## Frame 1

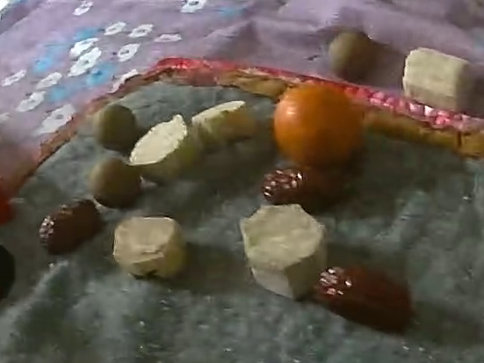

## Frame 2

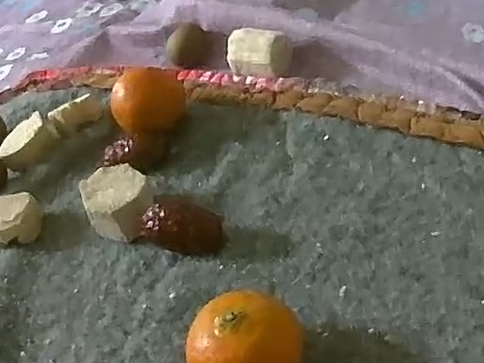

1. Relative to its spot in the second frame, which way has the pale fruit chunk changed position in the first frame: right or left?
Right
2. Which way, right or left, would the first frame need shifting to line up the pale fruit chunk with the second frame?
Left
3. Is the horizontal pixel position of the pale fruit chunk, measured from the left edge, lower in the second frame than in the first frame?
Yes
